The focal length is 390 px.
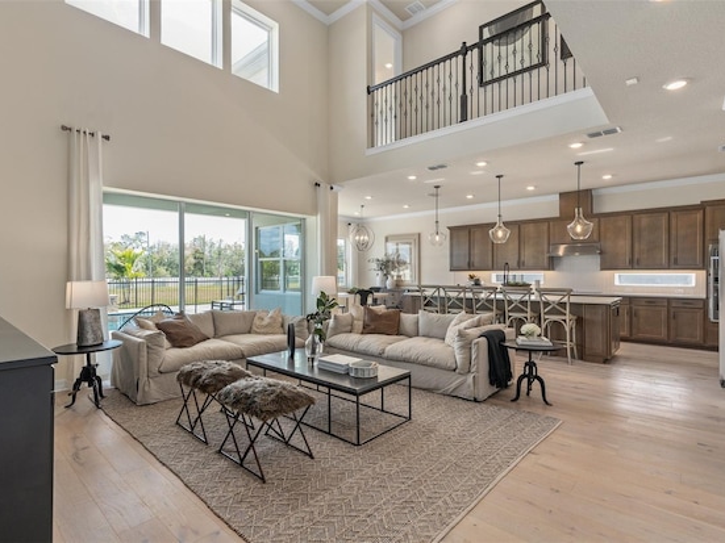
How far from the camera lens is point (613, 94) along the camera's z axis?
3660mm

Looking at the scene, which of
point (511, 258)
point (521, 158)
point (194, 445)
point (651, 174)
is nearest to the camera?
point (194, 445)

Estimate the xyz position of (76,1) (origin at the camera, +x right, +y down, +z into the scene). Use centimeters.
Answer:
(-329, -310, 440)

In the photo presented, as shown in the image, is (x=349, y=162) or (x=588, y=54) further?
(x=349, y=162)

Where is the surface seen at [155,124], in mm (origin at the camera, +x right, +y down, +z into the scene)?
(-2613, -1860, 4865)

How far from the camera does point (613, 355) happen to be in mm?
6079

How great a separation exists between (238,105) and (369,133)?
207 cm

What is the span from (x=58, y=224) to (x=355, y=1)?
225 inches

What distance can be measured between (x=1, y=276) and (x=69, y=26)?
2.80 metres

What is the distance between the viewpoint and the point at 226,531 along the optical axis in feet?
6.53

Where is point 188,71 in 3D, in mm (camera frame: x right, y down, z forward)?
(-2340, -2688, 5195)

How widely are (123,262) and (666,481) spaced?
568cm

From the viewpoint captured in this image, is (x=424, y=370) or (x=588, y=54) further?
(x=424, y=370)

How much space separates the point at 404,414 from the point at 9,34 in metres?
5.41

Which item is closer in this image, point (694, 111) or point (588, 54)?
point (588, 54)

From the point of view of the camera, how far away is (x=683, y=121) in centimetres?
432

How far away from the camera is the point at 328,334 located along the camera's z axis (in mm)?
5272

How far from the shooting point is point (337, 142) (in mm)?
6969

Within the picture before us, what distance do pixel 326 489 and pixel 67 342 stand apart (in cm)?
359

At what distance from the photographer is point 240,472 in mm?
2560

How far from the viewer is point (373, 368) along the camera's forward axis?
3.35 meters

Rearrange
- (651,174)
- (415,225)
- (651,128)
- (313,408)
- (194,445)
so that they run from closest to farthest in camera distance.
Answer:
1. (194,445)
2. (313,408)
3. (651,128)
4. (651,174)
5. (415,225)

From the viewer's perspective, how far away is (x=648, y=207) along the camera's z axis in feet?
23.7
